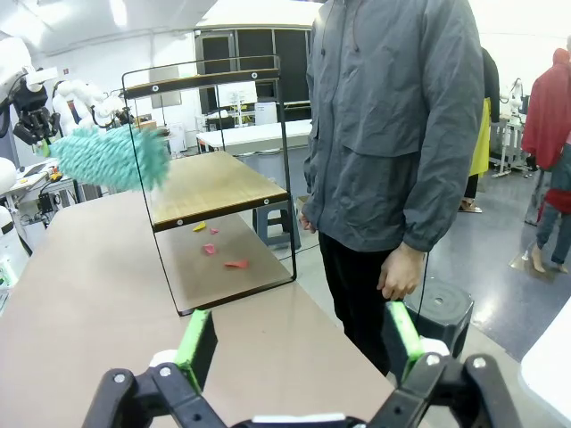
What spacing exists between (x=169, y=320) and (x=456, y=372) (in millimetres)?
461

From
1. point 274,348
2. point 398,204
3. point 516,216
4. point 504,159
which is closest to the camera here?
point 274,348

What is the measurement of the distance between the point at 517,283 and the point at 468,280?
34.7 centimetres

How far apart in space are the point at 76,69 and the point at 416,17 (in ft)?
20.043

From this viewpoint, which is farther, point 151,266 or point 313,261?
point 313,261

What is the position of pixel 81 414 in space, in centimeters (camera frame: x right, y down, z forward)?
(-25.9, 24.3, 29.6)

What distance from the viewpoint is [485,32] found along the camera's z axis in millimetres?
4203

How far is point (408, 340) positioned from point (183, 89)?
369mm

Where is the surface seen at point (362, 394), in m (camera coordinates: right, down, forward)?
(0.090, 0.200, 0.330)

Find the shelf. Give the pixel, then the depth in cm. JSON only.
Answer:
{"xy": [215, 183], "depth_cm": 55.5}

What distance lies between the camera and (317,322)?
0.454 meters

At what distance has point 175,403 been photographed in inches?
2.99

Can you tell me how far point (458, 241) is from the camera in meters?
2.250

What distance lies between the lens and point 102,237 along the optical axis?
0.756 m

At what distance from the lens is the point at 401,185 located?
0.589m

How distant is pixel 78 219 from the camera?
2.913 ft

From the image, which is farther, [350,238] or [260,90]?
[260,90]

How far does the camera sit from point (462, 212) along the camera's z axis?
2.706 metres
